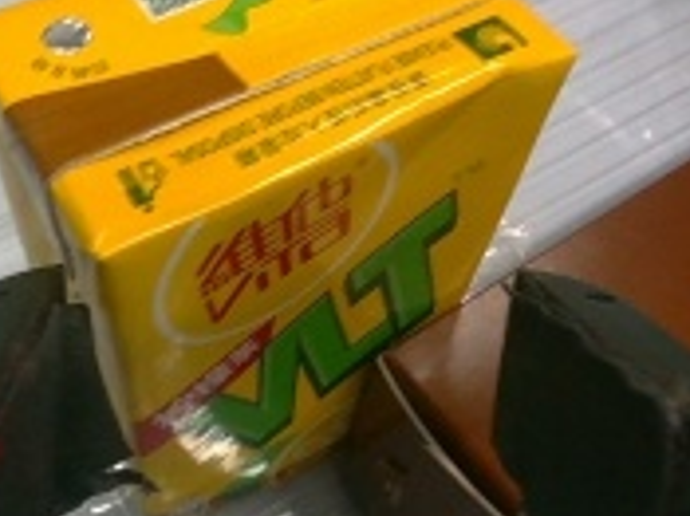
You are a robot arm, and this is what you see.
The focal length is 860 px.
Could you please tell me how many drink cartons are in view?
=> There is one drink carton in view.
How much more distant than the spot at (415, 88) is the spot at (577, 206) in mm? A rough figure will do. Answer in a sentence.
=> With the spot at (415, 88) set to zero depth, the spot at (577, 206) sits at 145 millimetres.
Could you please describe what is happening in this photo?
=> A drink carton with a yellow, red and green design is seen close up, tilted, with dark gripper fingers on either side of it. Behind it are a pale, striped surface and a smooth brown surface, and some shiny clear plastic is visible nearby.
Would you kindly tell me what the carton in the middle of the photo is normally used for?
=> It is normally used to hold a drink, which is usually sipped through a straw.
